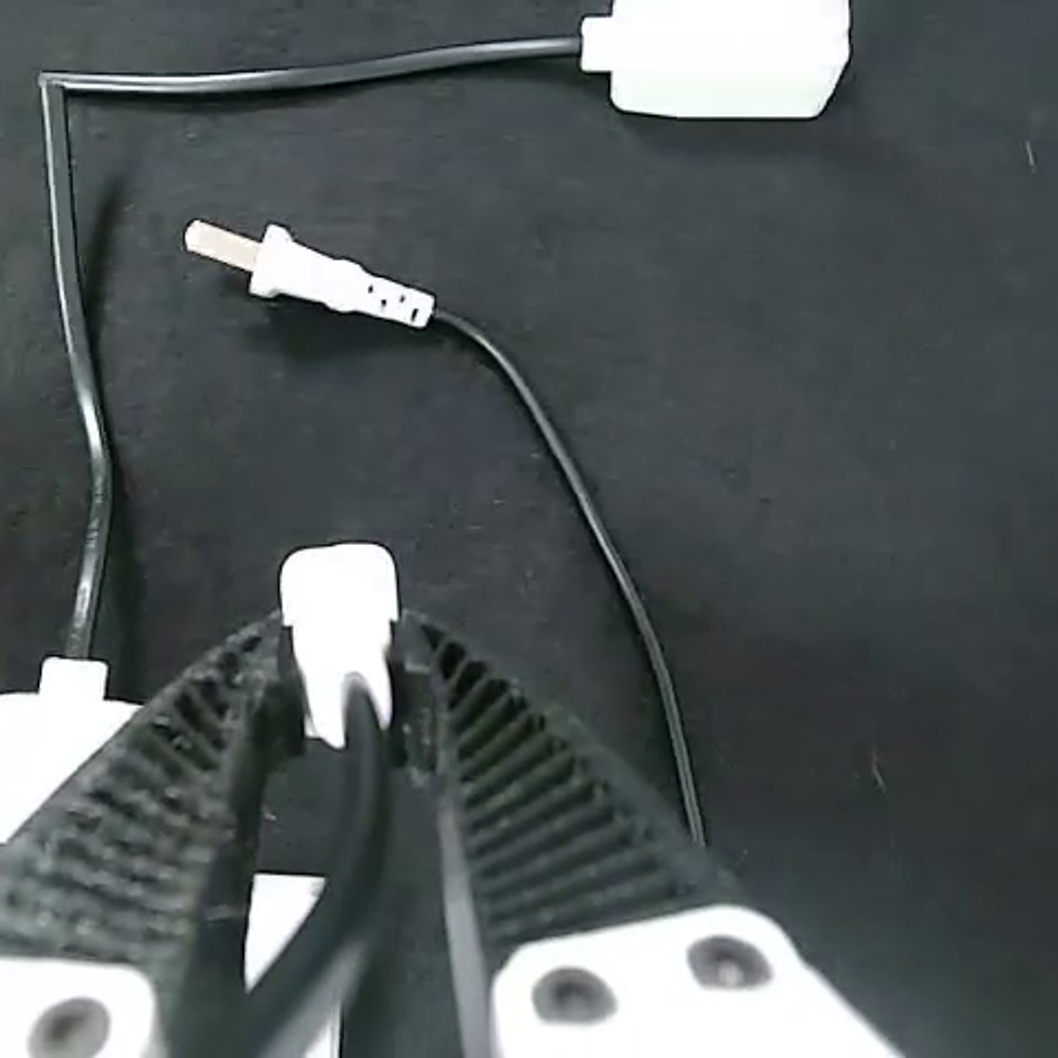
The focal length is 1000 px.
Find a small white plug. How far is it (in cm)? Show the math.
Location: (336, 618)
Opposite edges: (294, 649), (391, 641)
Size in the image = √((391 − 294)² + (649 − 641)²) = 97 px
Actual size ≈ 1.3 cm
Distance = focal length × actual size / size in the image = 1000 × 1.3 / 97 = 13.4 cm
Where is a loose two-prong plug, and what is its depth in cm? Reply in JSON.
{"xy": [309, 267], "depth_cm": 20.7}
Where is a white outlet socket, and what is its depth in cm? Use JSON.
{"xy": [717, 56], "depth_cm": 21.9}
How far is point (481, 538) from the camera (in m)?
0.21
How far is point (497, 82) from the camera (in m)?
0.24
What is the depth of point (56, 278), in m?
0.23
